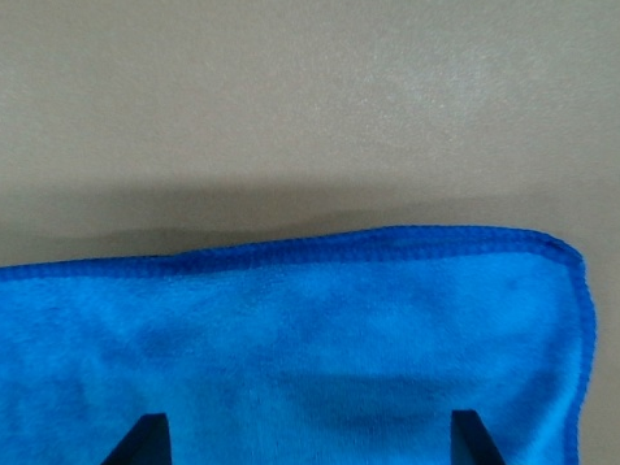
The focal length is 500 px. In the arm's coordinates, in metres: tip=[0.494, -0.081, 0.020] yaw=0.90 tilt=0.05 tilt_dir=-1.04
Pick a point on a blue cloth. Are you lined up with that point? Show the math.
Blue cloth: at (307, 365)
Where the gripper would land: (315, 391)
Offset right in the picture ≈ -0.002 m
Offset up in the picture ≈ 0.011 m
Picture right, in the arm's axes = (cos(yaw), sin(yaw)) = (cos(0.90), sin(0.90)) = (0.622, 0.783)
Picture up, in the arm's axes = (-sin(yaw), cos(yaw)) = (-0.783, 0.622)
Move = offset right × picture right + offset up × picture up = -0.002 × (0.622, 0.783) + 0.011 × (-0.783, 0.622) = (-0.010, 0.005) m
Target = tip + move = (0.494, -0.081) + (-0.010, 0.005) = (0.484, -0.076) m
Length of the move = √((-0.010)² + 0.005²) = 0.011 m
Lined up (within 0.02 m)? 0.011 < 0.02, so yes
